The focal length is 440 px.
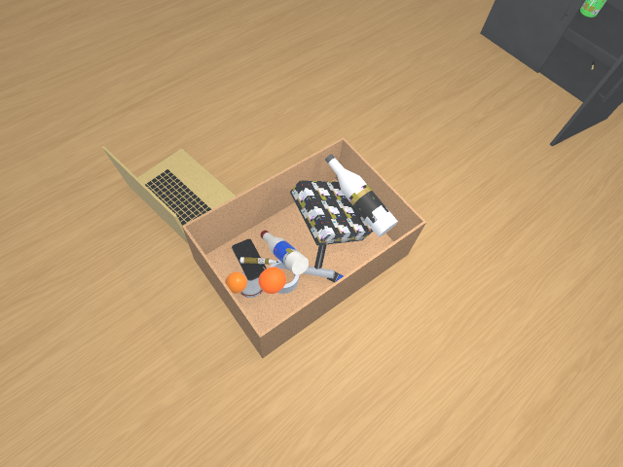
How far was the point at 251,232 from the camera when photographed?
4.987 feet

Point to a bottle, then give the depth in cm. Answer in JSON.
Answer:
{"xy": [286, 253], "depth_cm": 135.3}

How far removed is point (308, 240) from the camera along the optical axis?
1519 mm

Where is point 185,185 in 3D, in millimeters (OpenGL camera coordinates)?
(-451, 172, -1583)

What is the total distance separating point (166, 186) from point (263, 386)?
2.548 ft

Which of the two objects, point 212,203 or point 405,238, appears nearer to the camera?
point 405,238

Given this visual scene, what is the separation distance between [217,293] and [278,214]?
353mm

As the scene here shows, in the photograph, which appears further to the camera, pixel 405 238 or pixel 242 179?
pixel 242 179

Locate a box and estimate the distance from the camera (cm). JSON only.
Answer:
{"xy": [329, 213], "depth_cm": 130.5}

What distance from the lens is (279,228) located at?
1.535 meters

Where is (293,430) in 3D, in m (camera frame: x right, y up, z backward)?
(-0.050, -0.546, -1.226)

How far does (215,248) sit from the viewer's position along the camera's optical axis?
1477 mm

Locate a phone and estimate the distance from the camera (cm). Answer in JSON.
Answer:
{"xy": [248, 252], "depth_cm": 143.7}

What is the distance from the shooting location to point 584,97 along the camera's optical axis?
1962mm

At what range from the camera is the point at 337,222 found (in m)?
1.303

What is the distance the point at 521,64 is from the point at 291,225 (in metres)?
1.388

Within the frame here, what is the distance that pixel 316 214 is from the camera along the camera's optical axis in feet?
4.172

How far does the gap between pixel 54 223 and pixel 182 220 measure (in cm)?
42.2

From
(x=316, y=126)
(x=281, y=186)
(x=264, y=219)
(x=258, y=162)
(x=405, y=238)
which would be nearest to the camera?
(x=405, y=238)

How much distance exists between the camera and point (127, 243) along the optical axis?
1469 millimetres
